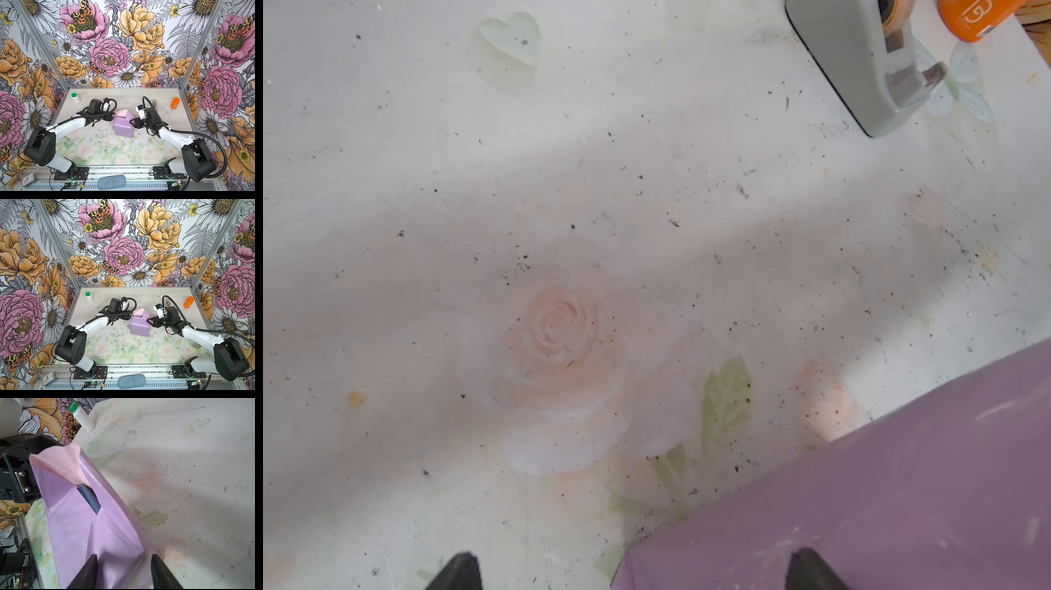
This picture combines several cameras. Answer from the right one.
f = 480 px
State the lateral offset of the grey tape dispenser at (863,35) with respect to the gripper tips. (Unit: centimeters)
Something like 15.7 centimeters right.

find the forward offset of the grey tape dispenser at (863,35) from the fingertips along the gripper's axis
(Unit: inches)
I'd say 11.9 inches.

